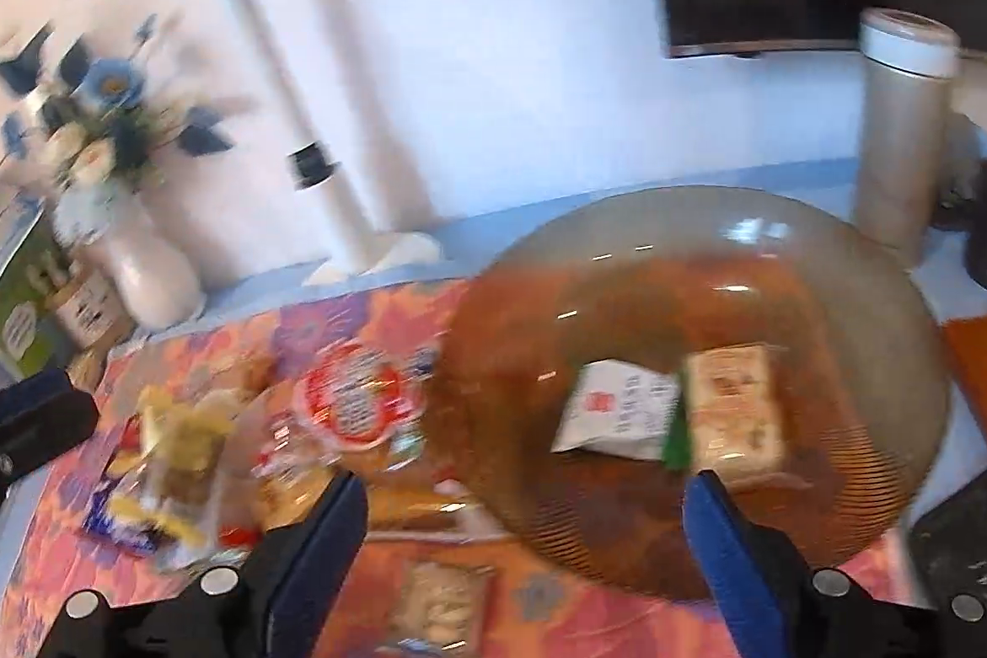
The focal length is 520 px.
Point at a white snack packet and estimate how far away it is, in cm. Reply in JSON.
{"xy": [615, 418], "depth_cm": 28.8}
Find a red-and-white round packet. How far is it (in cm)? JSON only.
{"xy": [353, 399], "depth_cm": 27.3}
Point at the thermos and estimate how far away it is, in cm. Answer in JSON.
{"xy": [905, 125], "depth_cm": 26.2}
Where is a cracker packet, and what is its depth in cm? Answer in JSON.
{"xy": [437, 602], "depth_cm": 25.6}
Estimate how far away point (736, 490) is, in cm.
25.1
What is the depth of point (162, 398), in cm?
28.4
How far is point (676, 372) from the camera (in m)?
0.317
